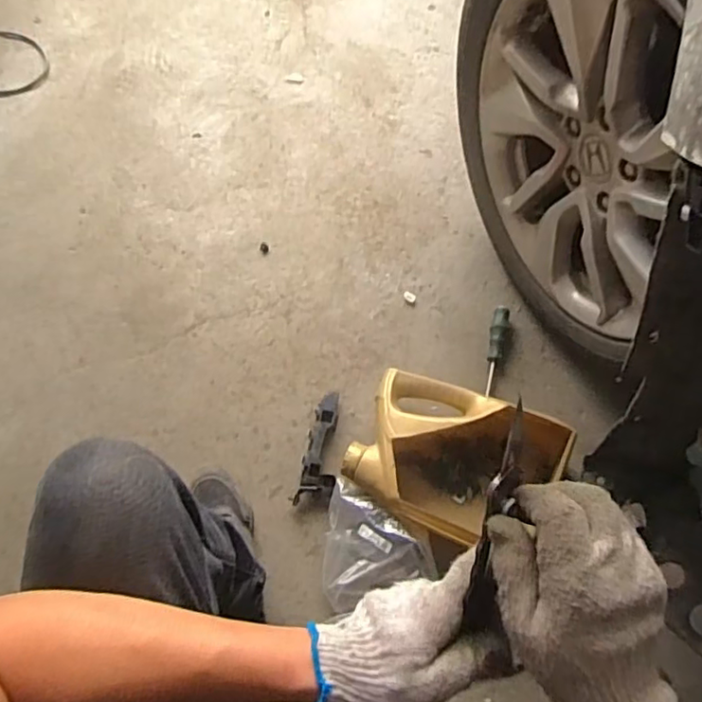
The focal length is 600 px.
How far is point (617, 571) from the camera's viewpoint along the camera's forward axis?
319 mm

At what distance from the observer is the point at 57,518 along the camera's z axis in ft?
1.361

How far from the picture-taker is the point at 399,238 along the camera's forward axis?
109.6cm

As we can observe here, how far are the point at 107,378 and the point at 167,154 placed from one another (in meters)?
0.463

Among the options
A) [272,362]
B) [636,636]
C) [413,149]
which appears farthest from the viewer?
[413,149]

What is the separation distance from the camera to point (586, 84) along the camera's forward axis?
71.0 centimetres

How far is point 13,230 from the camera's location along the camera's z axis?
1109 millimetres

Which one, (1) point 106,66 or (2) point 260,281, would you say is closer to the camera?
(2) point 260,281

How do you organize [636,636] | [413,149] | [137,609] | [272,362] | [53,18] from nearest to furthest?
[636,636], [137,609], [272,362], [413,149], [53,18]

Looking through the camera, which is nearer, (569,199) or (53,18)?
(569,199)

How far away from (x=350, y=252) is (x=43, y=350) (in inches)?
21.56

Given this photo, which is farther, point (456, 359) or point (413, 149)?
point (413, 149)

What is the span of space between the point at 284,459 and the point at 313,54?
0.871 meters

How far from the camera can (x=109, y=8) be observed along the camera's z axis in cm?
137.2

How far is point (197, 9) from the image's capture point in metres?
1.357

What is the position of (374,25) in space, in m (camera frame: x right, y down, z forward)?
(0.052, -0.706, 1.327)

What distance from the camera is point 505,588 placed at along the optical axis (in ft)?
1.141

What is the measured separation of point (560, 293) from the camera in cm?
92.7

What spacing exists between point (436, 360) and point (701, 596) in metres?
0.491

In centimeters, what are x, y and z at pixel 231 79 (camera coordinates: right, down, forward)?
(-24.6, -56.1, 126.3)

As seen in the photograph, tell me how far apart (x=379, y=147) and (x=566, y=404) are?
0.608 meters

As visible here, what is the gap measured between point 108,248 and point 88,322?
0.485 ft

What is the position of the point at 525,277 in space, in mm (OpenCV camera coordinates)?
(288, -121, 993)
